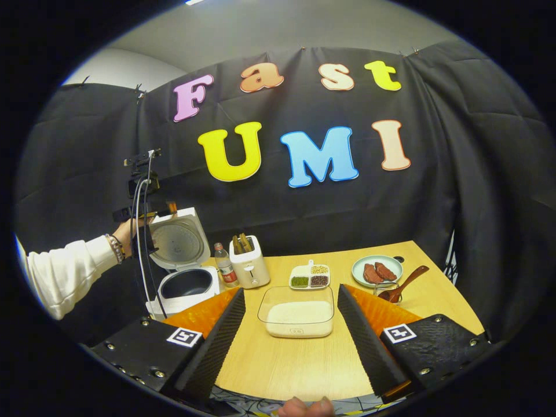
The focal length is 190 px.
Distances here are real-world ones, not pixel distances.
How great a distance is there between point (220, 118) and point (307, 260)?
0.899 metres

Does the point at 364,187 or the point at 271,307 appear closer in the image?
the point at 271,307

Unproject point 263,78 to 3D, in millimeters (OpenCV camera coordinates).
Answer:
(-89, -776, 750)

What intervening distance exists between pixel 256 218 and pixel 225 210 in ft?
0.564

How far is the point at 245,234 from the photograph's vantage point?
3.160 feet

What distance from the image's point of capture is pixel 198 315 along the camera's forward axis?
94mm

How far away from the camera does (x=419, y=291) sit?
431 mm

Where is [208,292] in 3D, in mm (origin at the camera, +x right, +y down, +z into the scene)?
(-203, 267, 455)

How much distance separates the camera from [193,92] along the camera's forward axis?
0.764m

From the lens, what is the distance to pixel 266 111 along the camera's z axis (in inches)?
31.38

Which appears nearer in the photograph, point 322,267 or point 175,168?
point 322,267

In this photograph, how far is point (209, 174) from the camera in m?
0.877

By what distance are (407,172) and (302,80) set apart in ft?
2.566

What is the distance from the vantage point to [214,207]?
0.924 m

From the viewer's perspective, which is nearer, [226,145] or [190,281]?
[190,281]

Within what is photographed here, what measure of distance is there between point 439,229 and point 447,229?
0.205 feet

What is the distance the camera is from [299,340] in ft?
1.264
